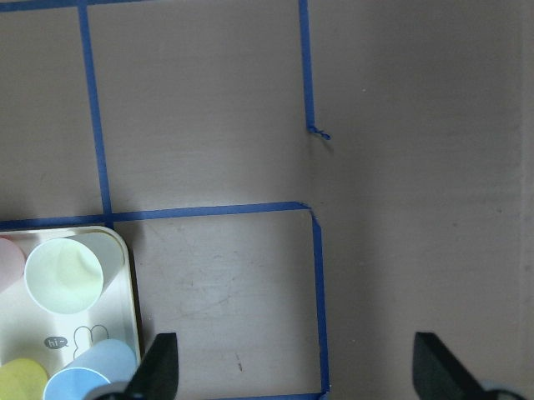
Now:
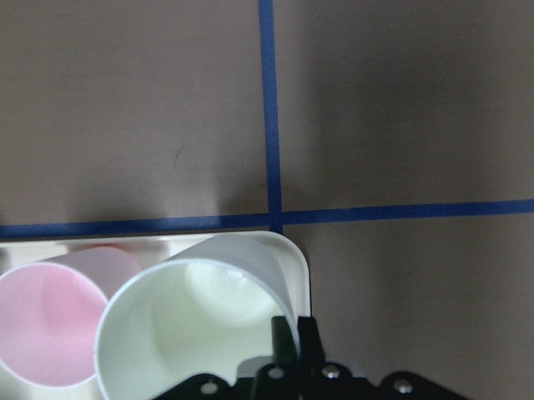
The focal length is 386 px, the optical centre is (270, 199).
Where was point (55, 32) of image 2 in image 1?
out of view
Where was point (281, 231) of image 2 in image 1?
[112, 226]
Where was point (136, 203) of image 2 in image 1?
[15, 208]
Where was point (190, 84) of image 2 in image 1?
[47, 129]
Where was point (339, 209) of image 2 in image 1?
[151, 211]
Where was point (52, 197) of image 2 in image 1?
out of view
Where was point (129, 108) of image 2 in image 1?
[8, 145]
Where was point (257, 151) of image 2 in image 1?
[94, 173]
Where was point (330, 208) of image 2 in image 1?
[146, 211]
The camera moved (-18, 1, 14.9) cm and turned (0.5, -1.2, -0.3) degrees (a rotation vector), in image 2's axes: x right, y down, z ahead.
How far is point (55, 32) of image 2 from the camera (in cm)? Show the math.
Match in image 1: out of view, so can't triangulate
Depth by eye ~ 28.2 cm
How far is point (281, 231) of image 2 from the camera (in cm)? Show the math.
Match in image 1: (112, 226)
Lens distortion: small
Corrected for the turn = (112, 226) rotated by (-0.5, 1.2, 0.3) degrees = (121, 228)
Disparity in x = 121 - 281 = -160 px
Pixels from centre = 121 - 270 = -149 px
Depth = (focal length * move right - pixels from centre * move ahead) / disparity = (386 * (-18) - (-149) * 14.9) / (-160) = (-6948 - (-2220.1)) / (-160) = -4727.9 / (-160) = 29.5 cm
